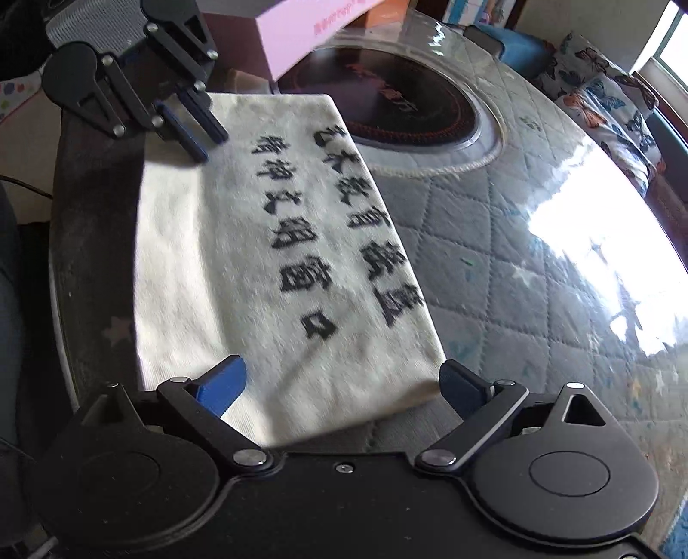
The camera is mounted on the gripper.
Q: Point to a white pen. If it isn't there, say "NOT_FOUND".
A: NOT_FOUND
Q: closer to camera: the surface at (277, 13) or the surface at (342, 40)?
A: the surface at (277, 13)
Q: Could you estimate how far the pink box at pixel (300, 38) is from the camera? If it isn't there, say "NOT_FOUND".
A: 9.9 in
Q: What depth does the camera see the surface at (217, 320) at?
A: 6.2 in
